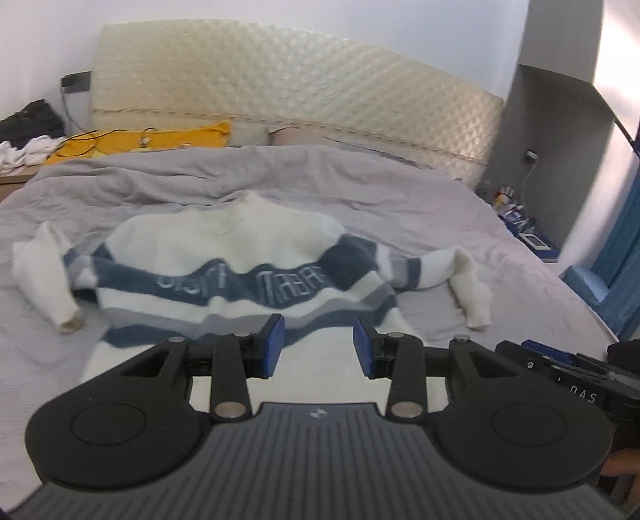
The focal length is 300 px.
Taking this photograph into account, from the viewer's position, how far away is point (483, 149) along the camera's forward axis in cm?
126.6

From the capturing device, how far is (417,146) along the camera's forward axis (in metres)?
1.20

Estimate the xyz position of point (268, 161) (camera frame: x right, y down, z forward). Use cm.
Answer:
(-14.5, -25.7, 81.7)

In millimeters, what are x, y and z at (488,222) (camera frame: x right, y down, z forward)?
(606, -107, 962)

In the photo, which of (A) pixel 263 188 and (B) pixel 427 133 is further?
(B) pixel 427 133

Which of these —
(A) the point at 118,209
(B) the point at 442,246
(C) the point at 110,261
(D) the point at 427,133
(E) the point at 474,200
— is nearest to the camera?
(C) the point at 110,261

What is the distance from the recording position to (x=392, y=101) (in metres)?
1.09

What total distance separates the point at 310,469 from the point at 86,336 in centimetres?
46.2

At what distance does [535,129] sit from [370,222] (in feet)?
4.26

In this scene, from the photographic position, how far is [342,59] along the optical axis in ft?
3.19

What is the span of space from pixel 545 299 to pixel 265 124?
1.09 meters

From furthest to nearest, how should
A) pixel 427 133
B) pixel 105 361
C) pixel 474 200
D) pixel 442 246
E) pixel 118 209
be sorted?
pixel 427 133 > pixel 474 200 > pixel 442 246 > pixel 118 209 > pixel 105 361

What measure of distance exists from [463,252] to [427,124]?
78.6 centimetres

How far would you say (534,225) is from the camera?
4.529ft

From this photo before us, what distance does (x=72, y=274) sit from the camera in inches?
14.17

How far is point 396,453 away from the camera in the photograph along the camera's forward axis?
0.05 metres

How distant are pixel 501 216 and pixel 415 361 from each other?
5.156 feet

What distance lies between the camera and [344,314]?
1.470 ft

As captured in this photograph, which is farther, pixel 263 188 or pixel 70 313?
pixel 263 188

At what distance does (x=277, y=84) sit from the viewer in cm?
98.3

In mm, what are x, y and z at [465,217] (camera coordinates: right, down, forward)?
(504, -121, 951)

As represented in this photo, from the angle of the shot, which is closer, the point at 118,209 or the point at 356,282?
the point at 356,282

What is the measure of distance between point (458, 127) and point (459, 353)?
138.8cm
